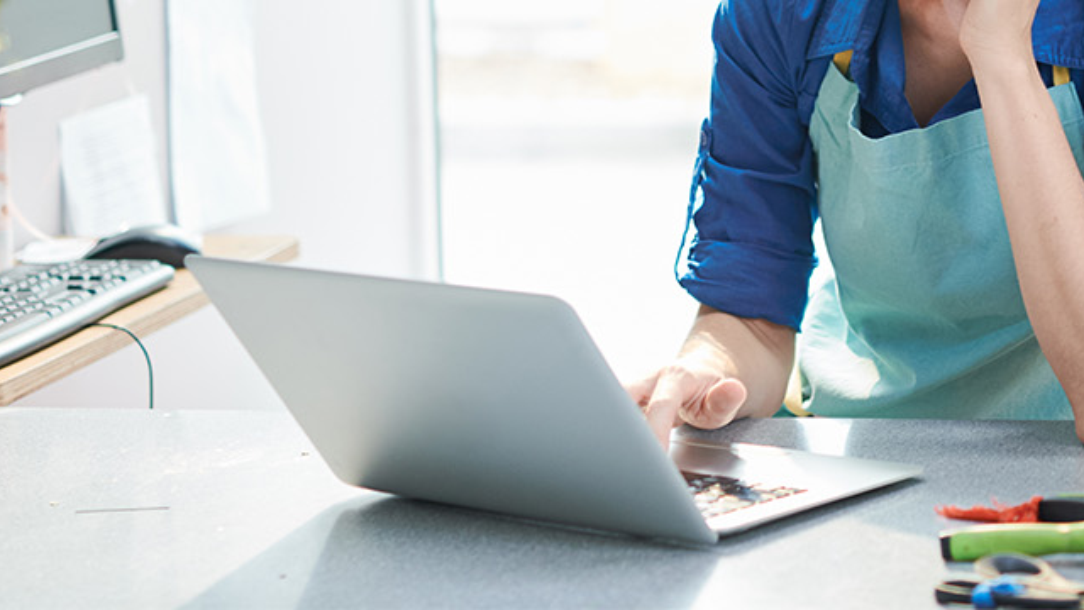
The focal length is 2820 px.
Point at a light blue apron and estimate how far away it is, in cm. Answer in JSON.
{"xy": [930, 280], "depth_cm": 226.2}
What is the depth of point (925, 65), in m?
2.254
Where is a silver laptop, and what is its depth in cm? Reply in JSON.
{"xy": [500, 410], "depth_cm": 161.8}
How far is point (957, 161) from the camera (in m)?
2.214
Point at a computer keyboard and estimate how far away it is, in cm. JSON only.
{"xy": [29, 312], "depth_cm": 231.7}
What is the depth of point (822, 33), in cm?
222.4
